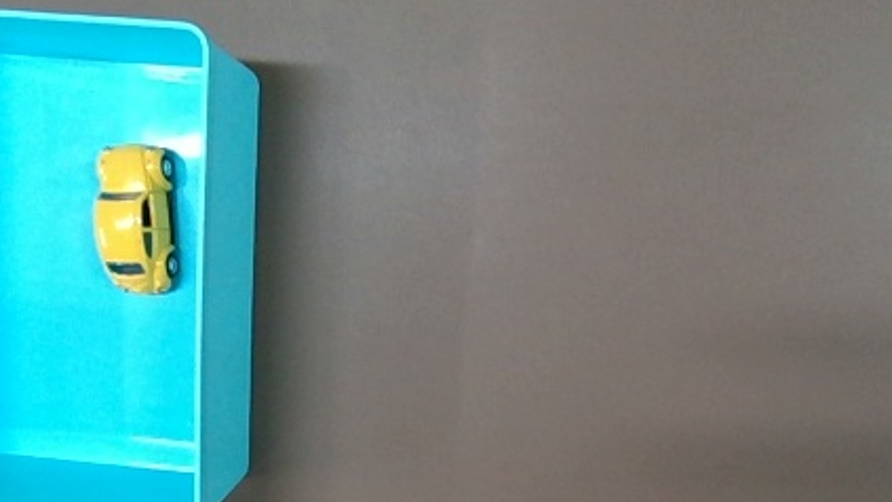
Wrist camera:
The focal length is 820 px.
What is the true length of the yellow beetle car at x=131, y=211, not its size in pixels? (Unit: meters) The real-world length of the yellow beetle car at x=131, y=211 comes to approximately 0.102 metres.
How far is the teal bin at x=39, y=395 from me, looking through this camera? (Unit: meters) Looking through the camera, the teal bin at x=39, y=395 is about 0.622 metres away.
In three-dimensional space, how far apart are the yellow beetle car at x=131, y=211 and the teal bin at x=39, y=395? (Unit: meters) A string stretched from the yellow beetle car at x=131, y=211 to the teal bin at x=39, y=395 would measure 0.180 metres.
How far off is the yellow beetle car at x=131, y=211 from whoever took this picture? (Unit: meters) From the viewpoint of this photo, the yellow beetle car at x=131, y=211 is 0.554 metres away.
